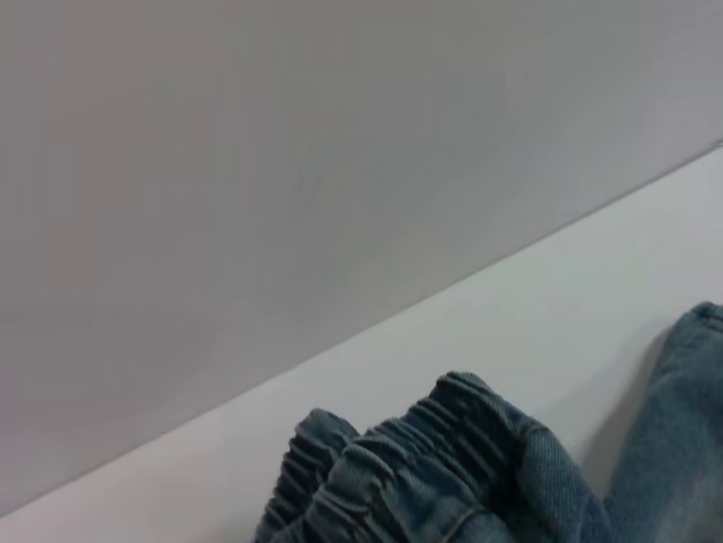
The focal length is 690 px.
If you measured straight from the spot at (x=655, y=491) to the plain grey wall at pixel (x=284, y=170) with a ruler, what would you get, in millimetres?
Approx. 213 mm
Would you say the plain grey wall at pixel (x=284, y=170) lies more than 500 mm from where the camera is?
No
I'd like the distance from the camera to the spot at (x=655, y=491). Measure in millimetres.
Approx. 302 mm
Find the depth of the spot at (x=188, y=472). Measure in millimetres.
Approx. 317 mm
